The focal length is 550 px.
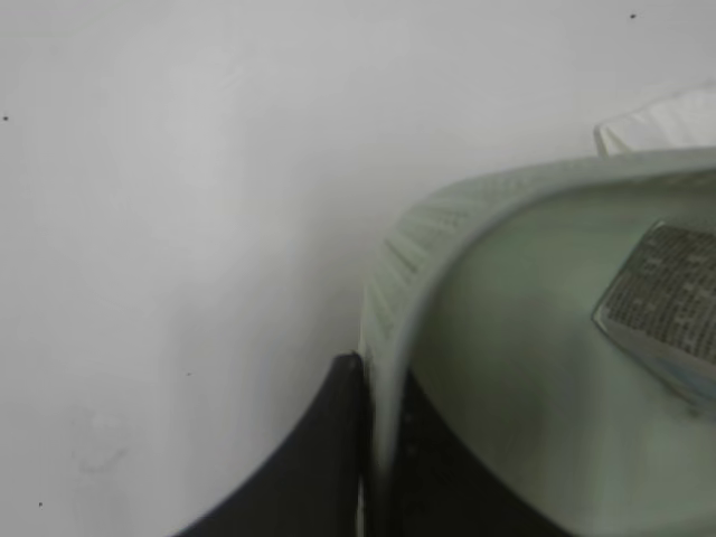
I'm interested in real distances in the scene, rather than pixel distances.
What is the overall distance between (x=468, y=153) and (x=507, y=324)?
0.060 meters

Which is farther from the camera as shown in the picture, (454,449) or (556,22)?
(556,22)

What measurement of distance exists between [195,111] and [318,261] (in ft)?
0.207

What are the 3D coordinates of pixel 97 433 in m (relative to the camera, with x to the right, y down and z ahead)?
(-0.089, 0.063, 0.191)

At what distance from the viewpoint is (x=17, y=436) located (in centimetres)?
18.8

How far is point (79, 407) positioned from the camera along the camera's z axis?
0.189 m

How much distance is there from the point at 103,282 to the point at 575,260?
0.515 ft

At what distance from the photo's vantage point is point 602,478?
19.5 centimetres

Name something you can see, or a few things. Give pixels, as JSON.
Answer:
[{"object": "basket", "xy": [446, 224]}]

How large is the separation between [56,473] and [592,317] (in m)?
0.192

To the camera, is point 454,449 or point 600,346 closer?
point 454,449

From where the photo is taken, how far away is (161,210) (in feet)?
0.595

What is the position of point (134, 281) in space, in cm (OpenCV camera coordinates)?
(-7.4, 1.0, 18.4)

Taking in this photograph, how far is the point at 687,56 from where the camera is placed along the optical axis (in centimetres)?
19.5

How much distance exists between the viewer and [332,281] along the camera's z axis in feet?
0.631

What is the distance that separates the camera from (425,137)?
18.8cm

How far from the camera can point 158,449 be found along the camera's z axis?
195 mm

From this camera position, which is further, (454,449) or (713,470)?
(713,470)
